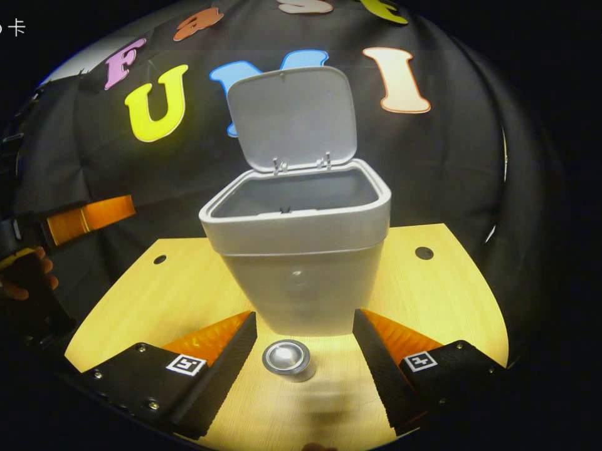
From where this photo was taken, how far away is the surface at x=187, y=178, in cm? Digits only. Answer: 58.0
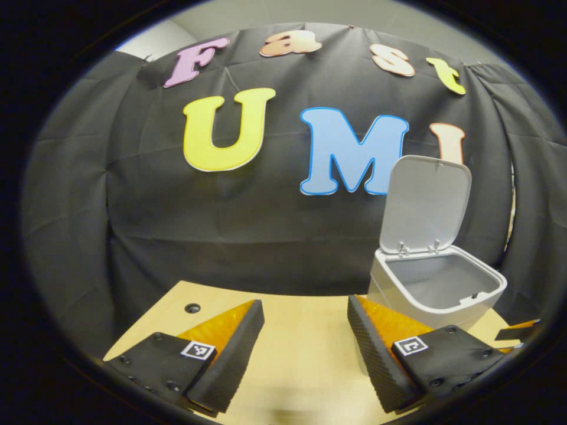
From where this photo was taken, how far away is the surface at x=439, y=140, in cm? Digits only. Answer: 47.4
